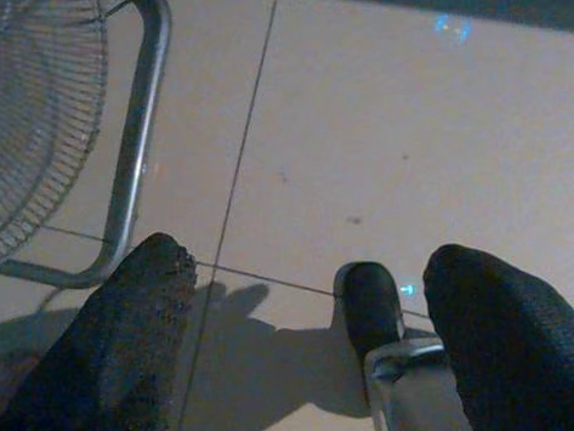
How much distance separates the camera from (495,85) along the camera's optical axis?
62.2cm

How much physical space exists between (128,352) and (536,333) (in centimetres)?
5.8

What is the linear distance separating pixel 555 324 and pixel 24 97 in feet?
1.503

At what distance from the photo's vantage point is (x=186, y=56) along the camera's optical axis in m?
0.663

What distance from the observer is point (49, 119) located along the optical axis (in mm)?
430

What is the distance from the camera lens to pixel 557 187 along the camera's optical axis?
0.607m

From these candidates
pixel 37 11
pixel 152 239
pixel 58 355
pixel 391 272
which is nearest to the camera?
pixel 58 355

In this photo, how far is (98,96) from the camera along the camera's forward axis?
42.3 centimetres

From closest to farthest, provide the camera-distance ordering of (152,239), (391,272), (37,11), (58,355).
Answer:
(58,355) < (152,239) < (37,11) < (391,272)

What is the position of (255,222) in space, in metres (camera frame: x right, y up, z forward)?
(-0.042, -0.010, 0.648)

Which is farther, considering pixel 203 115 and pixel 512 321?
pixel 203 115

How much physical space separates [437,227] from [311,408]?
0.282 m

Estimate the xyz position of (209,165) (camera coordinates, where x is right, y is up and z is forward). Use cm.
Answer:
(-10.5, 6.6, 65.6)

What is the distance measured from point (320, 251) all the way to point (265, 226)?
0.080m

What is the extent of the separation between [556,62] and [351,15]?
10.24 inches

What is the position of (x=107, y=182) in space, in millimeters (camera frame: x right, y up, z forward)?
(-244, 44, 658)

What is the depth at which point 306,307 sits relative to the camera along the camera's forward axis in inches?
25.02

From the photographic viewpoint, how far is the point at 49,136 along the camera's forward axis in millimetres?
432

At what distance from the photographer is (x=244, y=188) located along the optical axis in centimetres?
65.2

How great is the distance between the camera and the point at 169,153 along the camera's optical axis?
0.663 meters

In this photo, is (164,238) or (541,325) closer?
(541,325)

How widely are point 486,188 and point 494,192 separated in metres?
0.011

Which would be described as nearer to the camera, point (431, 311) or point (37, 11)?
point (431, 311)
